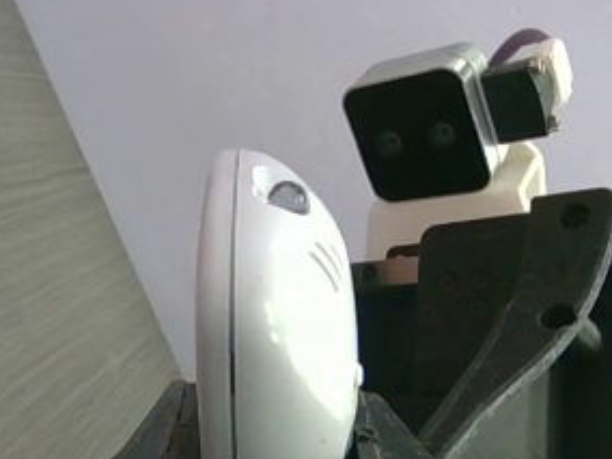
Query: What's nearer the camera in this picture, point (158, 190) or the remote control at (274, 429)?
Result: the remote control at (274, 429)
Query: Of point (192, 167) and point (61, 227), which lies nearer to the camera?
Result: point (61, 227)
Query: For this image, is the camera closer to point (582, 380) or not, when compared with point (16, 102)? Yes or no?
Result: yes
Query: camera to point (563, 345) distance pls
No need to be exact.
Result: roughly 19 cm
Query: I want to know how far point (100, 337) is from the camera. No need to be exact.
Result: roughly 61 cm
Query: Can you measure point (192, 167) to the remote control at (274, 429)? No need to be exact.
Result: roughly 65 cm
Query: How far is point (158, 190) from point (582, 380)? No need to be exact.
Result: roughly 59 cm
